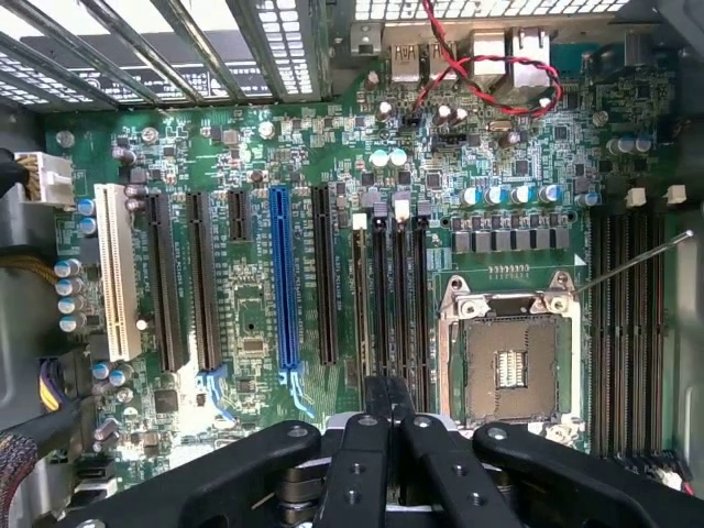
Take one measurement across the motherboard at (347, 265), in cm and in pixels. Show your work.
True span ≈ 27.4 cm
Edges: (61, 290), (592, 245)
Span in the image = √((592 − 61)² + (290 − 245)²) = 533 px
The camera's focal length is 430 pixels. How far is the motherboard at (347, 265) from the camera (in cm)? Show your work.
Distance from the camera = focal length × true span / span in the image = 430 × 27.4 / 533 = 22.1 cm
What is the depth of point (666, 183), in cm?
22.3
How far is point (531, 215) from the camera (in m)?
0.224
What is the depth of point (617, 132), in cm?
22.4
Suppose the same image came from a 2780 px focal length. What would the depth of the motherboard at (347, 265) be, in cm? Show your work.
Distance from the camera = focal length × true span / span in the image = 2780 × 27.4 / 533 = 142.9 cm
